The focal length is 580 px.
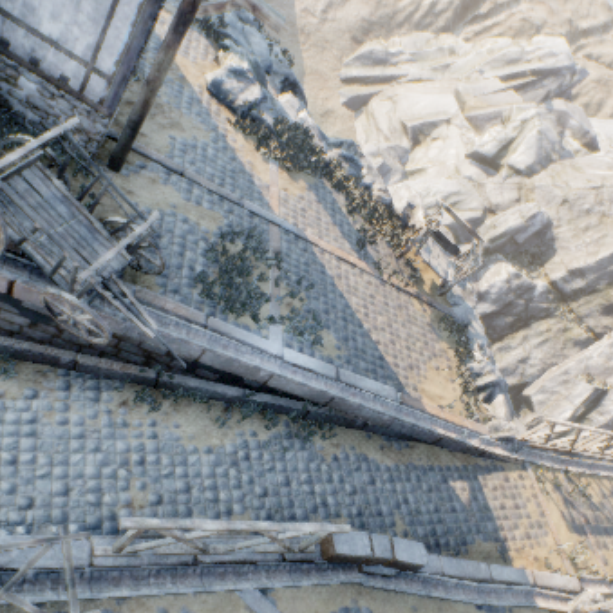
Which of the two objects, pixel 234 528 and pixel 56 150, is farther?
pixel 56 150

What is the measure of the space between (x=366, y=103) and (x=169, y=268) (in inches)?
1429

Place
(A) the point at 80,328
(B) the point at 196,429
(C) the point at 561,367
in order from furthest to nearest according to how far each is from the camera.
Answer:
(C) the point at 561,367 → (B) the point at 196,429 → (A) the point at 80,328

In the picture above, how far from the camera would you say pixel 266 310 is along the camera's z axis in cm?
1208

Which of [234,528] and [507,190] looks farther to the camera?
[507,190]

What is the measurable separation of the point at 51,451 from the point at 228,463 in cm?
307

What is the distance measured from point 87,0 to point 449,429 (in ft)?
34.9

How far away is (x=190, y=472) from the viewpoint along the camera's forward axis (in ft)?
34.0

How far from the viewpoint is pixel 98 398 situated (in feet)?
34.8

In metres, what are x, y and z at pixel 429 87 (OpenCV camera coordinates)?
(8.92, -15.22, 43.92)

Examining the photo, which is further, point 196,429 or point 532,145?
point 532,145

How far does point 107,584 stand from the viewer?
6.95m

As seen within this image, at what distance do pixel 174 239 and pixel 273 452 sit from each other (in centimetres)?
463

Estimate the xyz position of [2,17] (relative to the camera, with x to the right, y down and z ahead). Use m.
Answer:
(-4.77, -4.45, 10.21)

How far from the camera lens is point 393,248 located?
1693cm

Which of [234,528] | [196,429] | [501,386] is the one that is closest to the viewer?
[234,528]

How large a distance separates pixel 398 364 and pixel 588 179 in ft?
95.2

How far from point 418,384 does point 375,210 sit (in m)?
5.97

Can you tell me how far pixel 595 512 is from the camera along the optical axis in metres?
14.7

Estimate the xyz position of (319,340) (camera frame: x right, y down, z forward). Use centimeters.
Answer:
(28, 78, 1211)

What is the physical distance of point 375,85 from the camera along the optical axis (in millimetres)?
45052

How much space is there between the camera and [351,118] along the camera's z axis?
142 feet

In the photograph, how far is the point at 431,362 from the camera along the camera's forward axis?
14.6 metres
